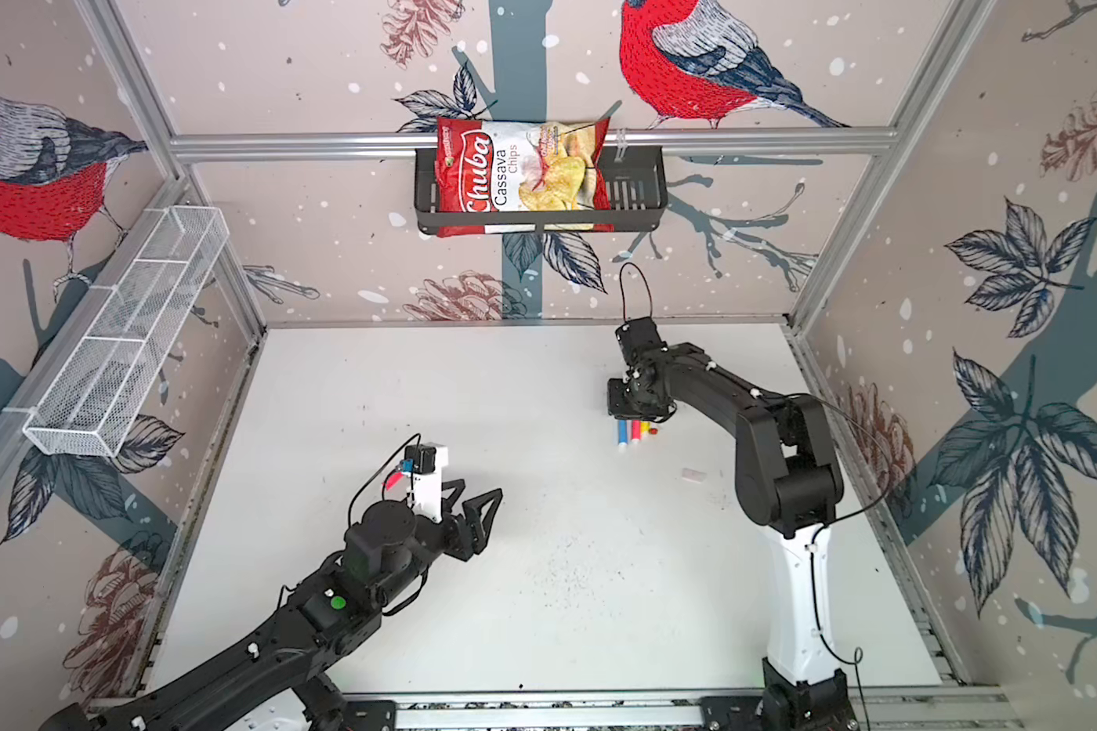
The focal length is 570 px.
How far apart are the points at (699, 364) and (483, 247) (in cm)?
55.0
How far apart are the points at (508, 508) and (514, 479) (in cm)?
5.0
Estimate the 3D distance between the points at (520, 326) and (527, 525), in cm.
48.2
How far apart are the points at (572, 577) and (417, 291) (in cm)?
66.5
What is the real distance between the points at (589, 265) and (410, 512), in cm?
74.1
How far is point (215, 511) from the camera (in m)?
0.975
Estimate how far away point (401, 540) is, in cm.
58.2
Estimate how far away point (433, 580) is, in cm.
88.5
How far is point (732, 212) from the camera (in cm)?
108.8
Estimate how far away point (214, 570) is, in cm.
89.4
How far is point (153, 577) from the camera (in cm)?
92.6
